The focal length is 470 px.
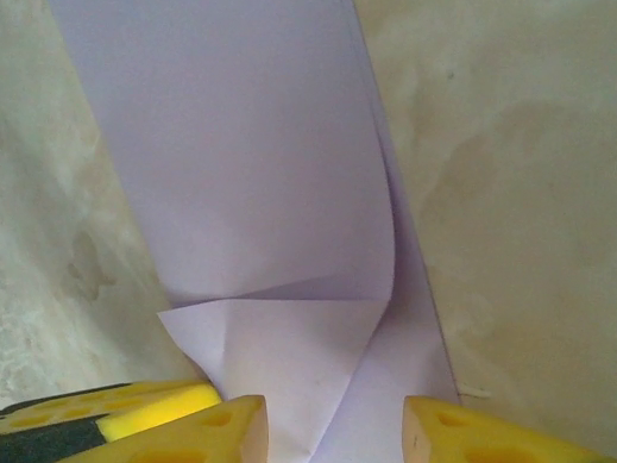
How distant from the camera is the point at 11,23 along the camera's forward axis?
0.175 metres

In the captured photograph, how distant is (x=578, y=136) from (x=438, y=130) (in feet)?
0.071

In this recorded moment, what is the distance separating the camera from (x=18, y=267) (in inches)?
10.59

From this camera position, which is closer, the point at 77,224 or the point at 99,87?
the point at 99,87

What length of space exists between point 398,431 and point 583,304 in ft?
0.178

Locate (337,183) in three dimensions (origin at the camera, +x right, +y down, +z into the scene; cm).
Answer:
(0.6, -1.0, 9.5)

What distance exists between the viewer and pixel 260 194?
0.368 ft

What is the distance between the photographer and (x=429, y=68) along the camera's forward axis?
75 mm

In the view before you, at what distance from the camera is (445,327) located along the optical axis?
8.8 centimetres

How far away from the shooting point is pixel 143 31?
0.124m

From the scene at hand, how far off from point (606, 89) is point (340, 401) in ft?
0.291

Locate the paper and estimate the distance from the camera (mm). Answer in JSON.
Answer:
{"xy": [226, 130], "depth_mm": 113}

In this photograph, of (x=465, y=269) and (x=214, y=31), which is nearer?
(x=465, y=269)

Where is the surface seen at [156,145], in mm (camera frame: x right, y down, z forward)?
(-43, -24, 136)

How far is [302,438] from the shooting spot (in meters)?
0.132

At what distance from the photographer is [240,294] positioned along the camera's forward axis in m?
0.131

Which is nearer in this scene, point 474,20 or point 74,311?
point 474,20

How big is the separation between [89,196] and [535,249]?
0.158 metres
